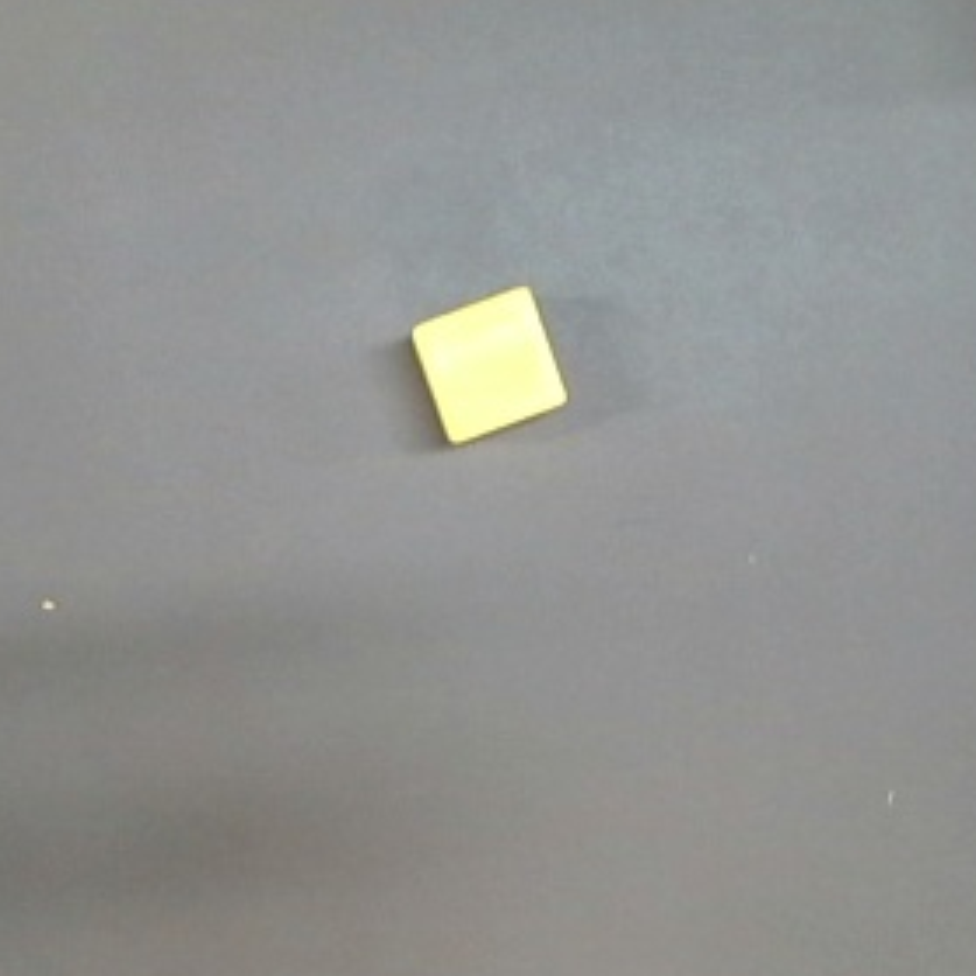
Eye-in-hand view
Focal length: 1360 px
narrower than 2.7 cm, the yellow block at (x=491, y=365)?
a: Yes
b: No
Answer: b
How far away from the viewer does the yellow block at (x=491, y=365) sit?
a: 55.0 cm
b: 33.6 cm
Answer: a
